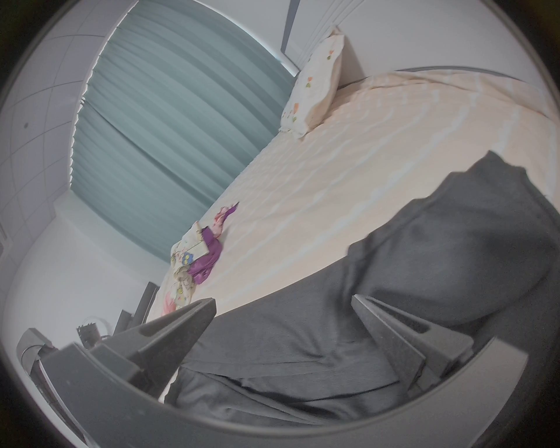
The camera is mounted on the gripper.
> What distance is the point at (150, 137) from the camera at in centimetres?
117.1cm.
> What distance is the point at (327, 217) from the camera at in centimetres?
20.0cm.
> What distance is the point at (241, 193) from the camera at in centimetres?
68.1cm.
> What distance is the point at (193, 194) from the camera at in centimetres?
161.5cm.
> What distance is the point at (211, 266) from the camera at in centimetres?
40.8cm.
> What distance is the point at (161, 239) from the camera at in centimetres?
194.9cm.
